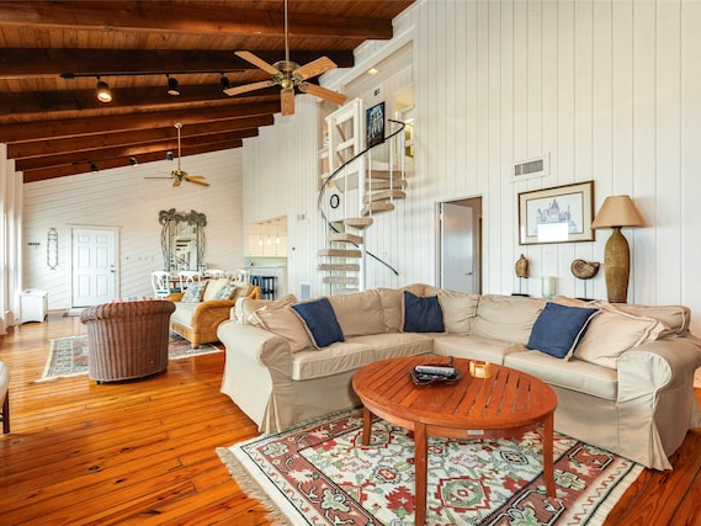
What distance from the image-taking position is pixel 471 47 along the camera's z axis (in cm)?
470

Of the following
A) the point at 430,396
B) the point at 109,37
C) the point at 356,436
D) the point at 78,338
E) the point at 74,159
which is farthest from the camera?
the point at 74,159

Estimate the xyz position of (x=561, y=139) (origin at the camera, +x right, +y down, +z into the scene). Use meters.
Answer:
(2.32, -1.35, 3.90)

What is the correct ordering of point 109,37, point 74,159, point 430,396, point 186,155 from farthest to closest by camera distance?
point 186,155
point 74,159
point 109,37
point 430,396

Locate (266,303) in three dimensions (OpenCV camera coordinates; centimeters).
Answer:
(-72, 35, 307)

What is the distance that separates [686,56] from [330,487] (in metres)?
4.43

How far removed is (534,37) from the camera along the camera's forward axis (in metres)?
4.07

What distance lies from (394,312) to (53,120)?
642 centimetres

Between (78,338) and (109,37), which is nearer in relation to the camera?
(109,37)

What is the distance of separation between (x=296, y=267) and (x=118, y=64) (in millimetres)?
5050

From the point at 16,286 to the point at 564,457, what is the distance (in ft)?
30.4

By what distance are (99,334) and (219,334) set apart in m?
1.32

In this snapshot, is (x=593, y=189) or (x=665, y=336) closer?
(x=665, y=336)

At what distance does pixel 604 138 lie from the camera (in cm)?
359

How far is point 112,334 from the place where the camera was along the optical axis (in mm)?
3382

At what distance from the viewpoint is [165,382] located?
356 cm

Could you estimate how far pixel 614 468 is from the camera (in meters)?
1.99

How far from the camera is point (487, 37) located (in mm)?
4516

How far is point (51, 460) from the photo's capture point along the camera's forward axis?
216 centimetres

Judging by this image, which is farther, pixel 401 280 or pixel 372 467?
pixel 401 280

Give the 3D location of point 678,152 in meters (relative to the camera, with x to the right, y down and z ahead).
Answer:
(2.92, -0.99, 3.16)

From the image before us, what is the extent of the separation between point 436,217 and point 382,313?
7.37ft

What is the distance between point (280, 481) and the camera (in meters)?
1.91
